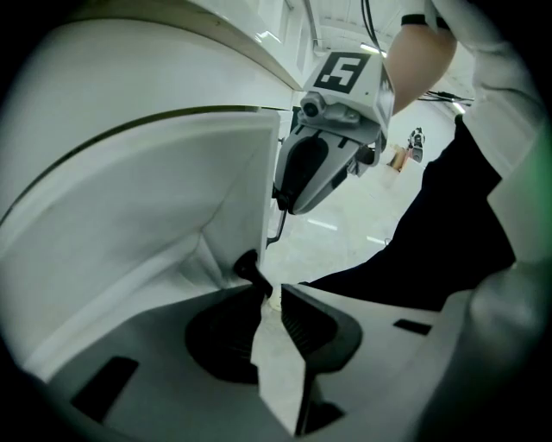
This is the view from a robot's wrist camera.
**Question:** Please report the distance between the lens and the spot at (277, 262). Use inches. No need to be exact. Digits only.
**Answer:** 28

**Question:** Can you tell how far the spot at (298, 262) is from the camera? Use inches. No need to be exact. Digits only.
**Answer:** 29

**Question:** Which is the more distant of the spot at (316, 191) and the spot at (266, 333)?
**Answer:** spot at (266, 333)

**Question:** Find the distance between the spot at (318, 238) and the camera. Use inches. No need to be exact. Digits only.
**Answer:** 34

